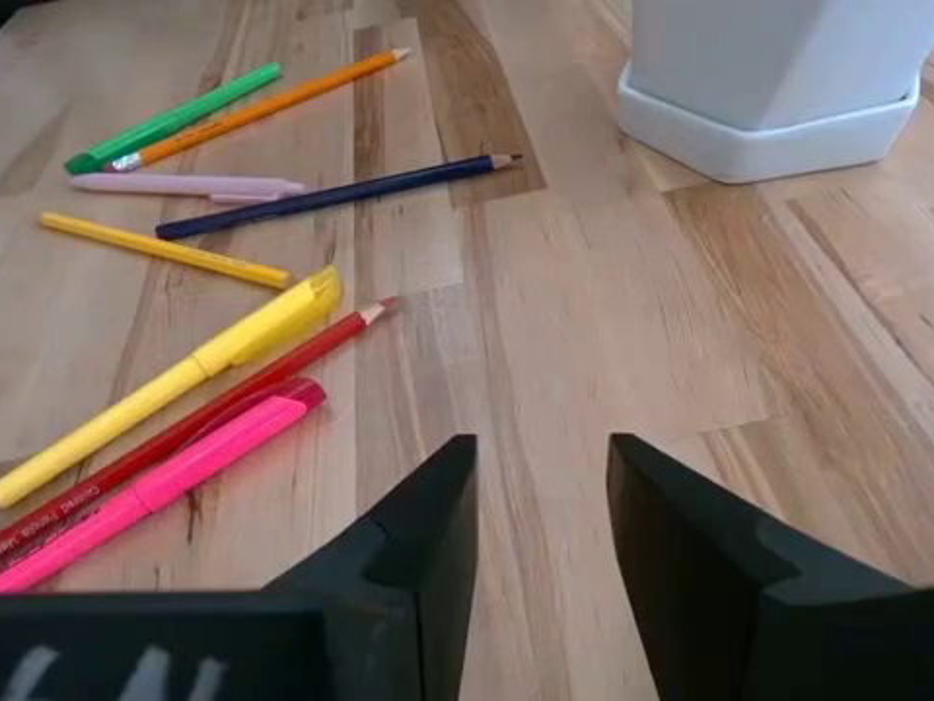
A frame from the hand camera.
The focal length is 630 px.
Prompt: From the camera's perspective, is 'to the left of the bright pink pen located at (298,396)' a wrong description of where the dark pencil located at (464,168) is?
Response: yes

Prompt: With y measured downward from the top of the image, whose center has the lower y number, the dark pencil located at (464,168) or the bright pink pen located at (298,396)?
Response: the dark pencil

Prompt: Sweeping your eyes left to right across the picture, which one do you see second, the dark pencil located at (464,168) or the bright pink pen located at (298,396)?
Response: the dark pencil

